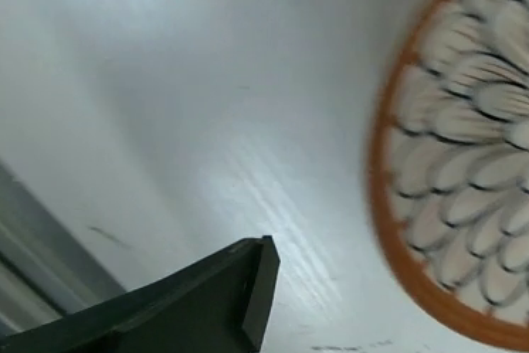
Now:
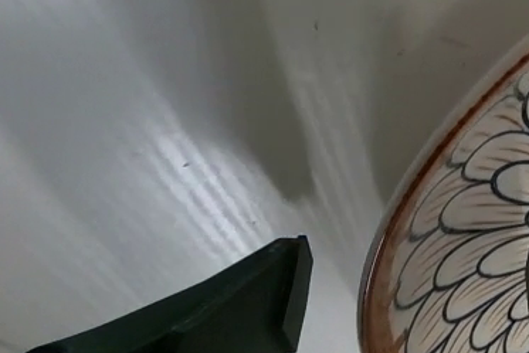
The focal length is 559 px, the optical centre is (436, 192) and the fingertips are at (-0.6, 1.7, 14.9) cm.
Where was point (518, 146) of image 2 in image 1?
[487, 66]
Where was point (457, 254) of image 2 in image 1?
[450, 163]
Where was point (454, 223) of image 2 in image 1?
[443, 132]
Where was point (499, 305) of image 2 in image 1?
[495, 220]
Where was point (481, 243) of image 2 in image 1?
[470, 155]
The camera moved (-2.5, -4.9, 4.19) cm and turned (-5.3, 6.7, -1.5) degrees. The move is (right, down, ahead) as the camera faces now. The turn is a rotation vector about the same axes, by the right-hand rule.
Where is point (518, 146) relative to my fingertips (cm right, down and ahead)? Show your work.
Match in image 1: (487, 66)
Lens distortion: small
Corrected for the turn = (487, 66) rotated by (5.3, -6.7, 1.5) degrees = (426, 12)
Parallax in y = 12 - 146 = -134 px
Pixels from centre = 12 - 192 = -180 px
Depth = (focal length × move down - pixels from centre × move ahead) / parallax = (559 × (-4.9) - (-180) × 4.19) / (-134) = (-2739.1 - (-754.2)) / (-134) = -1984.9 / (-134) = 14.8 cm
Right of the camera = (x - centre x) × depth / focal length = (518 - 436) × 14.8 / 559 = 2.2 cm
Down from the camera = (y - centre y) × depth / focal length = (146 - 192) × 14.8 / 559 = -1.2 cm
Offset = (right, down, depth) - fingertips = (2.2, -1.2, 14.8) - (-0.6, 1.7, 14.9) = (2.8, -2.9, -0.1) cm
Would closing now pinch that exact spot? no
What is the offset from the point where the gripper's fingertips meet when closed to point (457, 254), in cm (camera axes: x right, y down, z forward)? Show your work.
Match in image 1: (450, 163)
Lens distortion: small
Corrected for the turn = (450, 163) rotated by (5.3, -6.7, 1.5) degrees = (386, 110)
Parallax in y = 110 - 254 = -144 px
Pixels from centre = 110 - 192 = -82 px
Depth = (focal length × move down - pixels from centre × move ahead) / parallax = (559 × (-4.9) - (-82) × 4.19) / (-144) = (-2739.1 - (-343.58)) / (-144) = -2395.52 / (-144) = 16.6 cm
Right of the camera = (x - centre x) × depth / focal length = (457 - 436) × 16.6 / 559 = 0.6 cm
Down from the camera = (y - centre y) × depth / focal length = (254 - 192) × 16.6 / 559 = 1.8 cm
Offset = (right, down, depth) - fingertips = (0.6, 1.8, 16.6) - (-0.6, 1.7, 14.9) = (1.2, 0.1, 1.7) cm
Would closing now pinch that exact spot? maybe
